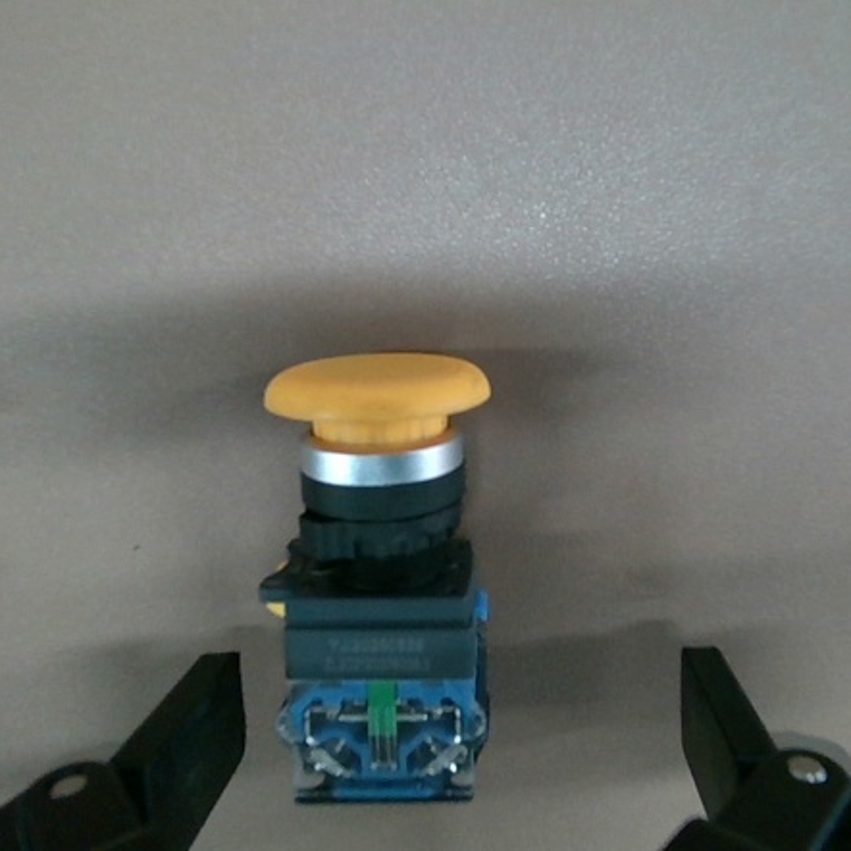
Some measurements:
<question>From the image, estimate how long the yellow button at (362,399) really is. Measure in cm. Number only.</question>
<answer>3.9</answer>
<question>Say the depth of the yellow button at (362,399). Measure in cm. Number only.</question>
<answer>13.0</answer>
